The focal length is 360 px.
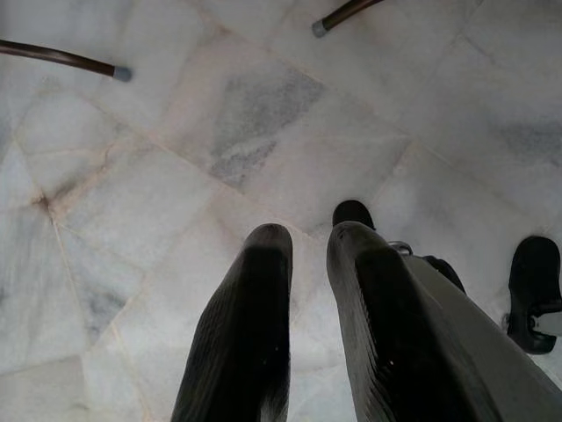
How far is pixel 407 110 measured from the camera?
649mm

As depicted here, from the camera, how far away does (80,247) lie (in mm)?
734

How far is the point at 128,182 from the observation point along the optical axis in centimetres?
71.8

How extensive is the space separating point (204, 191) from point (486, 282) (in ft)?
1.799

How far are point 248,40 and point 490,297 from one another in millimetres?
657

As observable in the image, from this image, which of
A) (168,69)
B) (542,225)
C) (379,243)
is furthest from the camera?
(168,69)

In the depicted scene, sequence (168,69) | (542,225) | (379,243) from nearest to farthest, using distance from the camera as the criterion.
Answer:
(379,243) → (542,225) → (168,69)

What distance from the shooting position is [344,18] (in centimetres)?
61.6

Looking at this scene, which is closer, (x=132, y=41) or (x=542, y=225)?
(x=542, y=225)

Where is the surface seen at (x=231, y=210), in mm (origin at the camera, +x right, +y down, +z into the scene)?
(-101, 2, 688)

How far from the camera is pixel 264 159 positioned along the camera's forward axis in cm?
68.0

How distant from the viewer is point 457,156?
2.087 ft

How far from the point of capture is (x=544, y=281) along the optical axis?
1.962 feet

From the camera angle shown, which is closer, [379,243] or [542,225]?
[379,243]

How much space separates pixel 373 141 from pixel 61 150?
25.17 inches

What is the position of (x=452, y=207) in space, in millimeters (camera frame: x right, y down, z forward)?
(305, -3, 636)

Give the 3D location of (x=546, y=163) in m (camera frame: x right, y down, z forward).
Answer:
(0.465, -0.082, 0.618)

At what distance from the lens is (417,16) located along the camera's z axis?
65.0 cm

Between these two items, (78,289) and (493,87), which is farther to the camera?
(78,289)

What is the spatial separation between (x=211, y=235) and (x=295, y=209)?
0.569 feet

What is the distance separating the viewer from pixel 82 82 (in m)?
0.734

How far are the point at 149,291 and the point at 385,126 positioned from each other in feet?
1.846

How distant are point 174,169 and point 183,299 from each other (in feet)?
0.853
